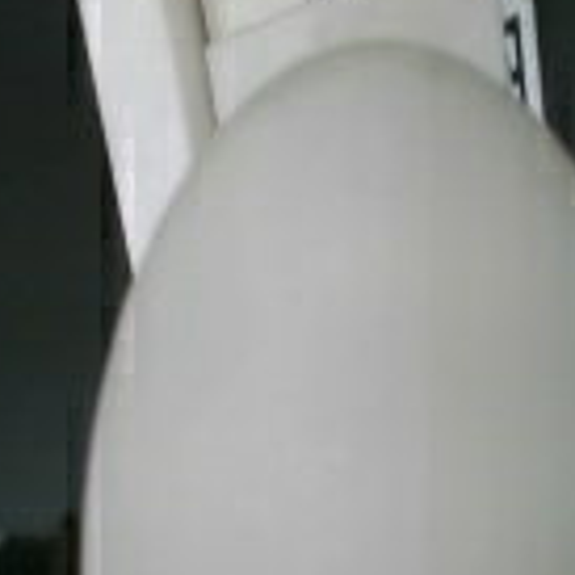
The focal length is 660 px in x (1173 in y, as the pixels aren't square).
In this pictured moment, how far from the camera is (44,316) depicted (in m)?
0.216

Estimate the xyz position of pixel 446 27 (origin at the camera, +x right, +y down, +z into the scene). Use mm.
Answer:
(30, -28, 124)

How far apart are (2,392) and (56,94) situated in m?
0.060

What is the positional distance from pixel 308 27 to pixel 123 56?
58mm

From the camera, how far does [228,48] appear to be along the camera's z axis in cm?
13.3

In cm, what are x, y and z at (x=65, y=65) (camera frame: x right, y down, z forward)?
(-6.5, -3.7, 19.9)

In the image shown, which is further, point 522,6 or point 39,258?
point 39,258

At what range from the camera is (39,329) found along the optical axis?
21.7 centimetres

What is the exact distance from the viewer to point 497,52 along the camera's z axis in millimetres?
123

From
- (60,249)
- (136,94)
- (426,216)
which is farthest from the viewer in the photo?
(60,249)

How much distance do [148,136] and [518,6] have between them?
0.322 feet

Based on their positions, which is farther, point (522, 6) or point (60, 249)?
point (60, 249)

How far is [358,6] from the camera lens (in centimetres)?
12.6

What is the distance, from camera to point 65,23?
0.197 m

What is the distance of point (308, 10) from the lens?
0.421 ft

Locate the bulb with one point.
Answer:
(371, 400)

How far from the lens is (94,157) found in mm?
203

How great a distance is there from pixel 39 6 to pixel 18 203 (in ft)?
0.116
